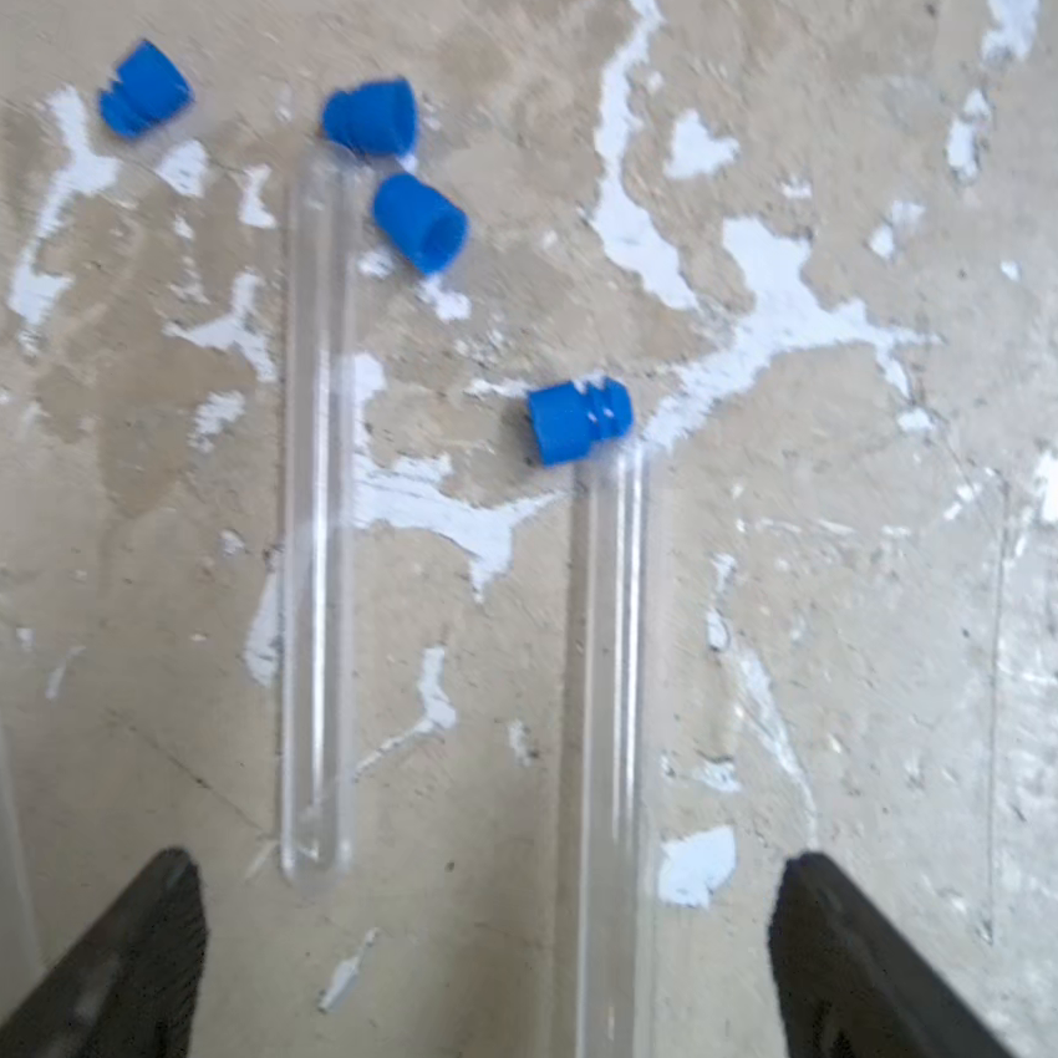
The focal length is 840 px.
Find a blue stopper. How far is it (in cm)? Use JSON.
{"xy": [149, 93], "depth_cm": 21.1}
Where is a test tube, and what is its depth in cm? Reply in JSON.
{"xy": [324, 208], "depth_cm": 20.6}
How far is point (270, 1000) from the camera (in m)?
0.170
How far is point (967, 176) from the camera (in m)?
0.180
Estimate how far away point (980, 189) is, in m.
0.178
